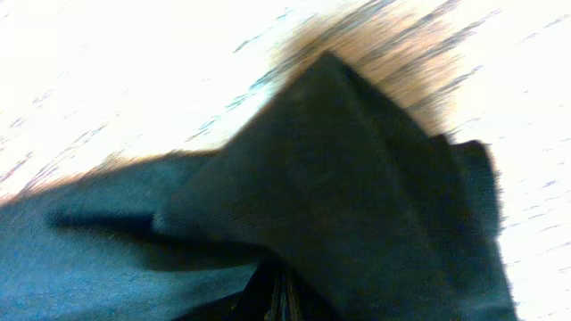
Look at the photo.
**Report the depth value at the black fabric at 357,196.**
8.7 centimetres.

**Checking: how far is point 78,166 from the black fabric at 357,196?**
9.1 centimetres.

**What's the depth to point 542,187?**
8.5 centimetres.

